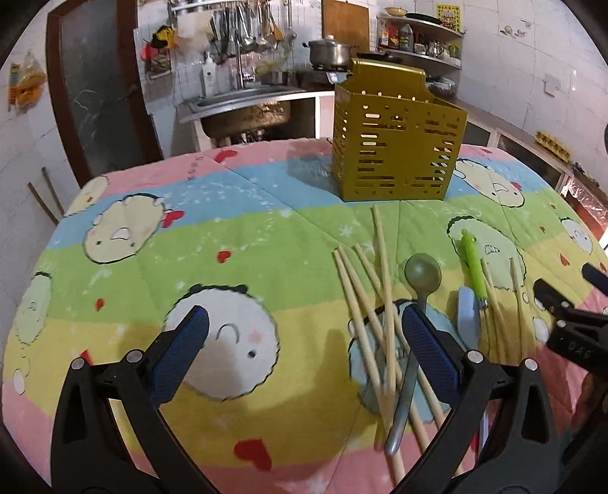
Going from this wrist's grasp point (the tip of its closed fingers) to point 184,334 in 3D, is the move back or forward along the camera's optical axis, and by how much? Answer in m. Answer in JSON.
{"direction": "back", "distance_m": 0.047}

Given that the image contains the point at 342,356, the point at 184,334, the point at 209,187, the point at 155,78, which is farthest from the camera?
the point at 155,78

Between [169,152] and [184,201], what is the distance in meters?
1.318

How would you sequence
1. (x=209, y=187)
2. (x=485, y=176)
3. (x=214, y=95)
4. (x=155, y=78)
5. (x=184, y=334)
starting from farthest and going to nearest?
(x=214, y=95)
(x=155, y=78)
(x=485, y=176)
(x=209, y=187)
(x=184, y=334)

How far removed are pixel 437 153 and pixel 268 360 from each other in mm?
277

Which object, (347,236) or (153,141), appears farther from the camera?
(153,141)

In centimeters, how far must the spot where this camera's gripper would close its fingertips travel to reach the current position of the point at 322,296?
5.5

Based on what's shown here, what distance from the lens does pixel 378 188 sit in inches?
10.54

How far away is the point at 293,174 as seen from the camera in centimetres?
30.9

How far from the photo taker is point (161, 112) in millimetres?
1068

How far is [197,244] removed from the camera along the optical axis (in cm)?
22.4

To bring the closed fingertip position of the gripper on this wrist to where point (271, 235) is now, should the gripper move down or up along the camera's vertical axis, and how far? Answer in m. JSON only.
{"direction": "up", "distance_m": 0.041}

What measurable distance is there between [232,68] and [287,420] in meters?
1.556

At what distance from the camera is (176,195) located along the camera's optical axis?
0.944ft

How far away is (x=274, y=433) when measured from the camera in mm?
109

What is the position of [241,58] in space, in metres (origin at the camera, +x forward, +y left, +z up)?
(1.050, 0.371, 1.092)

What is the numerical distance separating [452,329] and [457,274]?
0.060 meters

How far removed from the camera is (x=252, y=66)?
1.120 meters

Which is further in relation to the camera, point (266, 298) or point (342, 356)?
point (266, 298)

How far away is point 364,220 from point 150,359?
0.230m

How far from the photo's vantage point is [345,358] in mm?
146

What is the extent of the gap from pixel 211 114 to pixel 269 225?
0.796 metres

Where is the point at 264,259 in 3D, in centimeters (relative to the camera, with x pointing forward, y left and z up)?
(21.1, 3.6, -1.6)

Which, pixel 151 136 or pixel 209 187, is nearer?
pixel 209 187

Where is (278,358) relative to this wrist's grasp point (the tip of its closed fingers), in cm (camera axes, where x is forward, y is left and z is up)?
(1.6, 1.7, -4.6)

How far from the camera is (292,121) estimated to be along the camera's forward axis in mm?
1164

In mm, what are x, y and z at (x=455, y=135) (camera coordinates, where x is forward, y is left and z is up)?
(218, -182, 128)
